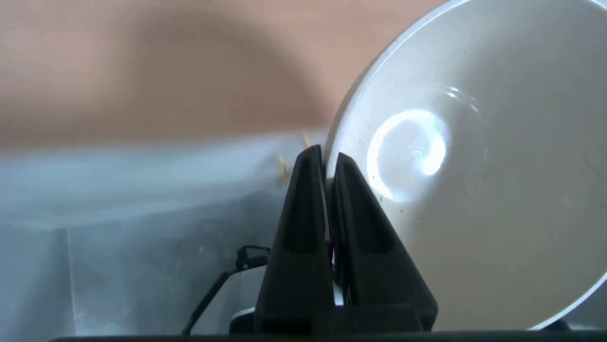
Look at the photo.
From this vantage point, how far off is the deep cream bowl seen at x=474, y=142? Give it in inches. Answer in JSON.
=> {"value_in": 6.2}
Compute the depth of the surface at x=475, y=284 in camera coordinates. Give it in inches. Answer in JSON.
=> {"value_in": 5.9}
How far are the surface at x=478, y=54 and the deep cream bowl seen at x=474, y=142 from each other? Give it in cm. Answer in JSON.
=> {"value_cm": 4.5}
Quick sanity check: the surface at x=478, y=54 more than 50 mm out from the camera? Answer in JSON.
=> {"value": true}
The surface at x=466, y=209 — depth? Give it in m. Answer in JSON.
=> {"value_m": 0.164}
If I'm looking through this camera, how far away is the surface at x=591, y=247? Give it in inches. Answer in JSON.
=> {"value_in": 5.3}
